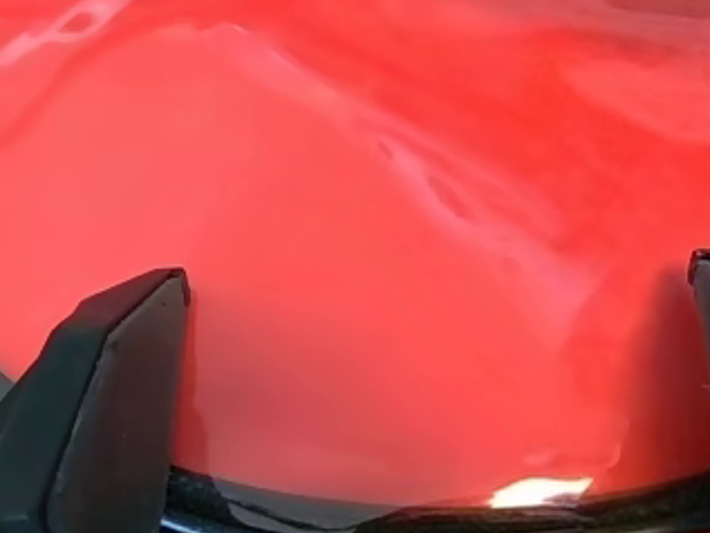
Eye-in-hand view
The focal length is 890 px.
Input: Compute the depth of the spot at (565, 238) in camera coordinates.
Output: 0.14 m
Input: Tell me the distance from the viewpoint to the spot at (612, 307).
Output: 0.13 m
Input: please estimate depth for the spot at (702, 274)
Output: 0.12 m
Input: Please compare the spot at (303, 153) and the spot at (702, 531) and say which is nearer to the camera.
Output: The spot at (702, 531)
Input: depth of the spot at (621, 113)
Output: 0.15 m
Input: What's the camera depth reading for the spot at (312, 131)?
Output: 0.15 m
